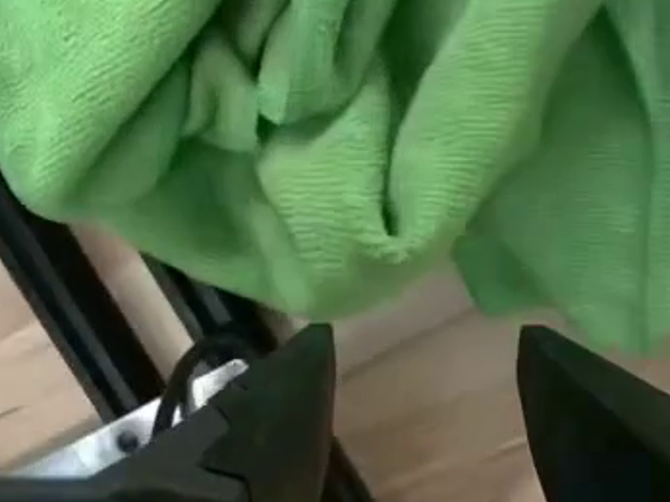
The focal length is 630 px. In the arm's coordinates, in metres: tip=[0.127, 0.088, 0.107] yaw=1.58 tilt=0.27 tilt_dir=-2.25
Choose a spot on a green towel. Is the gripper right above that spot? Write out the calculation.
Green towel: pixel (586, 91)
Going straight down, the gripper lands at: (472, 254)
Error right in the picture ≈ 0.031 m
Error up in the picture ≈ 0.050 m
Picture right, in the arm's axes = (cos(yaw), sin(yaw)) = (cos(1.58), sin(1.58)) = (-0.009, 1.000)
Picture up, in the arm's axes = (-sin(yaw), cos(yaw)) = (-1.000, -0.009)
Move = error right × picture right + error up × picture up = 0.031 × (-0.009, 1.000) + 0.050 × (-1.000, -0.009) = (-0.050, 0.031) m
New position = tip + move = (0.127, 0.088) + (-0.050, 0.031) = (0.077, 0.119) m
Distance to move = √((-0.050)² + 0.031²) = 0.059 m
Lined up (within 0.02 m)? 0.059 ≥ 0.02, so no
